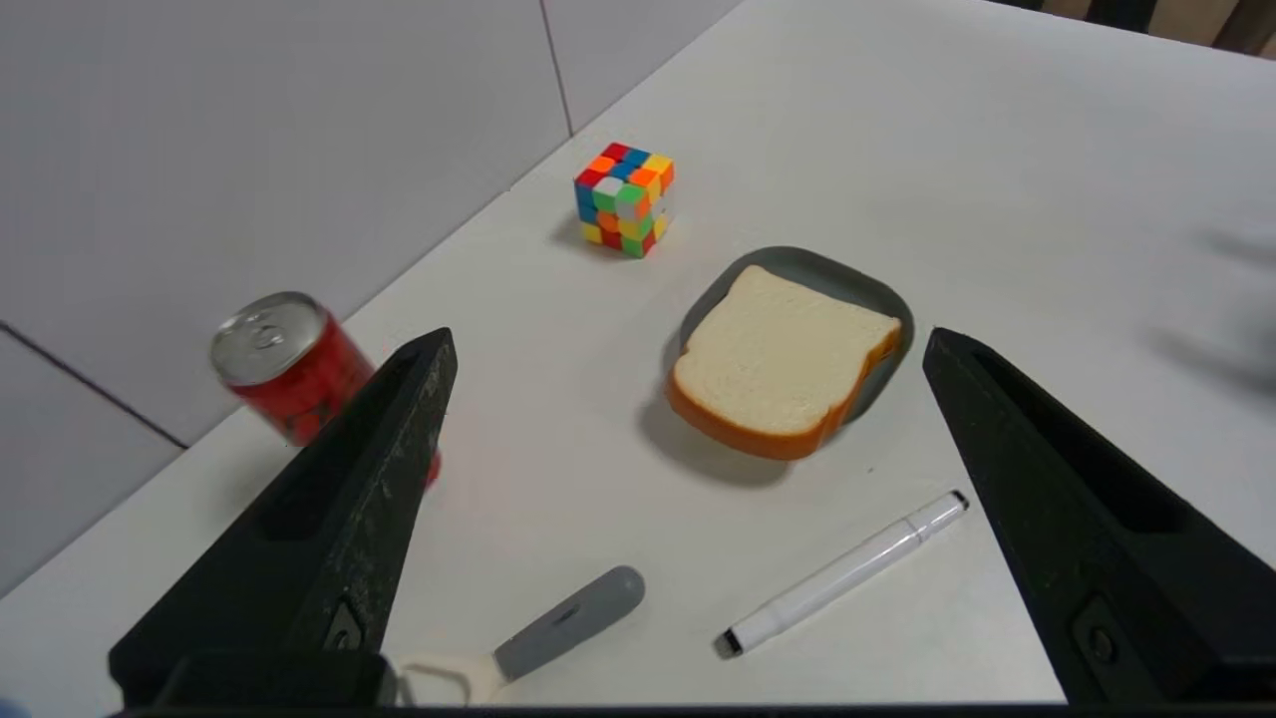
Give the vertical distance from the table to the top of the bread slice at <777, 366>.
0.051 meters

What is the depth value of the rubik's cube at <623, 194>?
0.455 meters

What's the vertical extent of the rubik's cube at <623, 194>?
0.059 meters

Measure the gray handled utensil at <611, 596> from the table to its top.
0.019 meters

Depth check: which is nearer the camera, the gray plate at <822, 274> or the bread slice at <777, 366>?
the bread slice

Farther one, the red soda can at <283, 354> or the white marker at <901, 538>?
the white marker

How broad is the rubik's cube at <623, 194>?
0.076 meters

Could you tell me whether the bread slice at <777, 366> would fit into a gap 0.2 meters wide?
yes

